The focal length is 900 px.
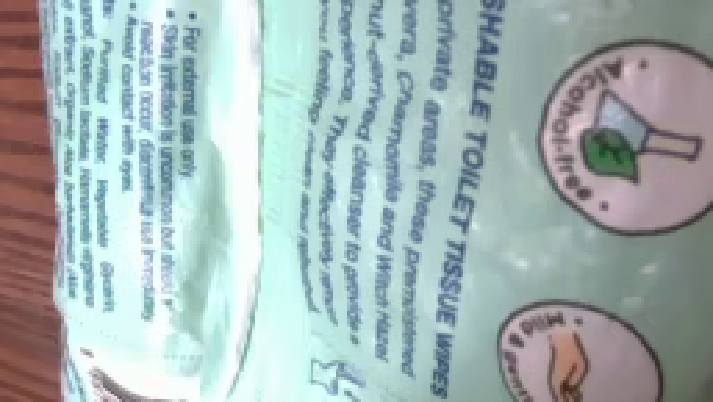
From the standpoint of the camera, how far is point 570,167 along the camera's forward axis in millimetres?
62

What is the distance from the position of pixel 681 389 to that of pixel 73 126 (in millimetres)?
61

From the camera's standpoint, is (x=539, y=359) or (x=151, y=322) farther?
(x=151, y=322)

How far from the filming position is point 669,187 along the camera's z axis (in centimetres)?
6.0

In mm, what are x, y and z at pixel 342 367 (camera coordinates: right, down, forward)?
(-1, 15, 80)

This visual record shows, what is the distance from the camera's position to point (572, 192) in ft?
0.20

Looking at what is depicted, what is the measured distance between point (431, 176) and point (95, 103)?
0.04 meters

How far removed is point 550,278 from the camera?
0.214 ft

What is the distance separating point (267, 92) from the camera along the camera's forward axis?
0.245 feet

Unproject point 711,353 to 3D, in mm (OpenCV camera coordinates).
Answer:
(26, 11, 65)

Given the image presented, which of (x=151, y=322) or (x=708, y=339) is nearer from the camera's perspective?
(x=708, y=339)

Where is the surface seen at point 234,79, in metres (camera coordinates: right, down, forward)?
(-0.010, -0.010, 0.077)

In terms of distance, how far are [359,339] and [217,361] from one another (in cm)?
1.9

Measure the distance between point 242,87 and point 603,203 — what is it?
32 millimetres

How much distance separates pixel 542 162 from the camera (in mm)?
63

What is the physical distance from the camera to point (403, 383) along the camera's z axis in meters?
0.08

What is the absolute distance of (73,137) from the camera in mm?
90

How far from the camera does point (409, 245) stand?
7.1 centimetres

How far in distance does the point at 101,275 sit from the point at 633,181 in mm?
57

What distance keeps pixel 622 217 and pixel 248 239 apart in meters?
0.04

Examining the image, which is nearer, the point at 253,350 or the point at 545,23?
the point at 545,23
